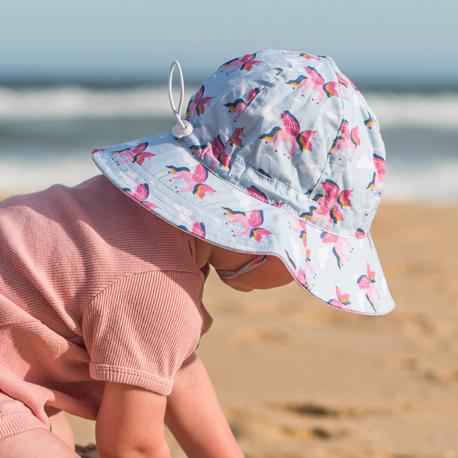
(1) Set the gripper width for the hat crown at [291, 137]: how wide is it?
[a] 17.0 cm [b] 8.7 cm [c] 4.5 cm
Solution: a
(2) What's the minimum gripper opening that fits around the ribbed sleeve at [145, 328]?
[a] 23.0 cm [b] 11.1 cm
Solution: b
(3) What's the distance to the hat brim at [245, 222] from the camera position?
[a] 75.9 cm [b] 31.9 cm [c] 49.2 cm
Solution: a
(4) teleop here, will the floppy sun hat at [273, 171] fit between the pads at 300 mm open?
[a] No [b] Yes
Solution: b
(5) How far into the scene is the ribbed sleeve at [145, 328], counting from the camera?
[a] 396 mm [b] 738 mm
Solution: b
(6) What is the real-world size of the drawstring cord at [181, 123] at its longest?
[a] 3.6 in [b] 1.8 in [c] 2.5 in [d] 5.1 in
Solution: c
